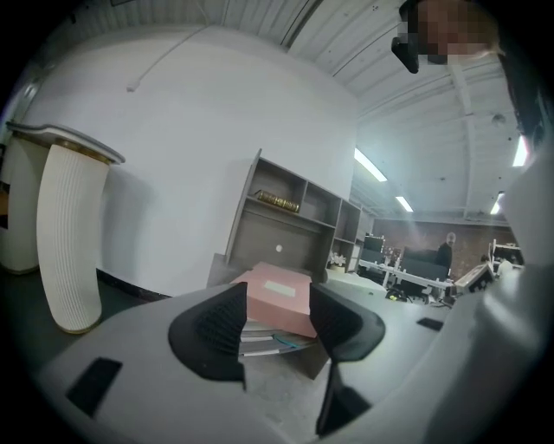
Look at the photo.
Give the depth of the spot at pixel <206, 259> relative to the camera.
670 mm.
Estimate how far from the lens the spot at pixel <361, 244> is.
1443 mm.
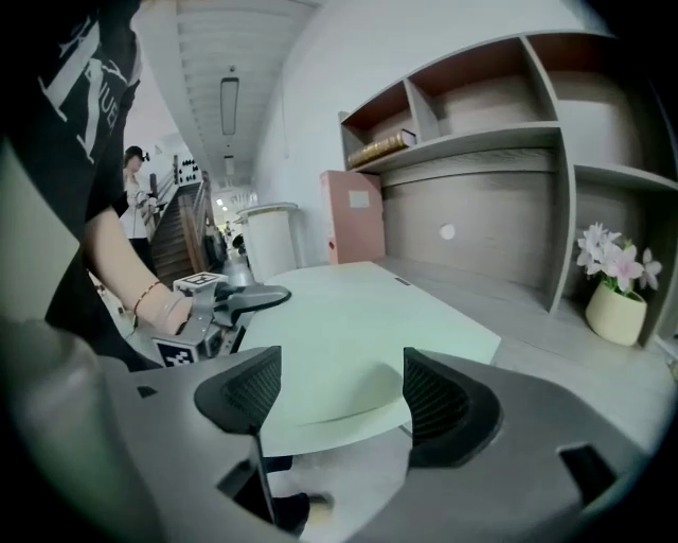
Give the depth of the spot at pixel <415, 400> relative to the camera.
67 mm.
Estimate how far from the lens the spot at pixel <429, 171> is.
402 mm.
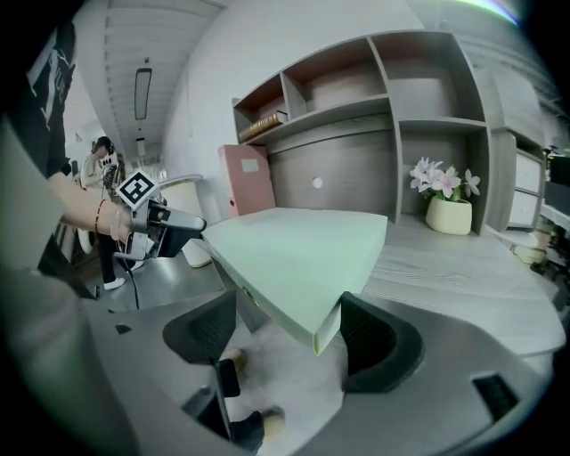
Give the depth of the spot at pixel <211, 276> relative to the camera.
928 mm.
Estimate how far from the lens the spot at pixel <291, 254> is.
125 mm.
